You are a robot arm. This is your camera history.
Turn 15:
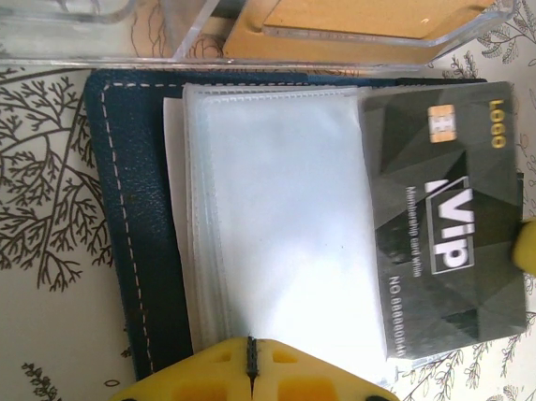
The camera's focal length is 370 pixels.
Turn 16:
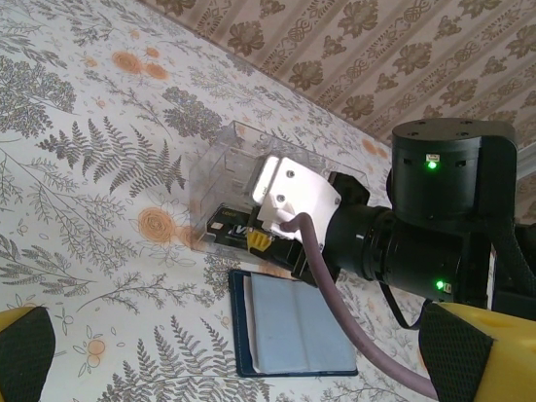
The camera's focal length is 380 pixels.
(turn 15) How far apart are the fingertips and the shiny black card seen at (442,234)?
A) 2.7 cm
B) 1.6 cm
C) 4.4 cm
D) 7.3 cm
D
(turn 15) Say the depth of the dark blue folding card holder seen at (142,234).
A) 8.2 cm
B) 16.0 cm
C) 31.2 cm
A
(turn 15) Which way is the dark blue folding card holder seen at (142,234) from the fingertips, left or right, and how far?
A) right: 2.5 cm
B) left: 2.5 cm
B
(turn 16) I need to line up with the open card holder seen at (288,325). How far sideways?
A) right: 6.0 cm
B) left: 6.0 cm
A
